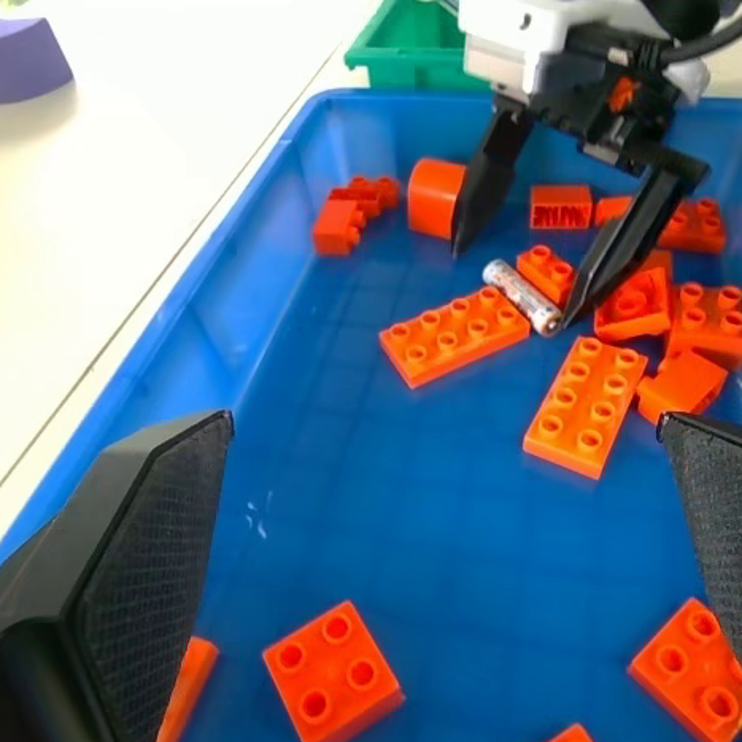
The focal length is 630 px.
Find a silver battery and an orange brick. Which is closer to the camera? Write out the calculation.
Silver battery: pixel (528, 301), depth ≈ 27.2 cm
Orange brick: pixel (337, 687), depth ≈ 17.3 cm
Compare the depths: 17.3 < 27.2
Answer: orange brick
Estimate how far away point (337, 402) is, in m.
0.26
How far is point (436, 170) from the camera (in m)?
0.31
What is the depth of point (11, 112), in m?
0.50
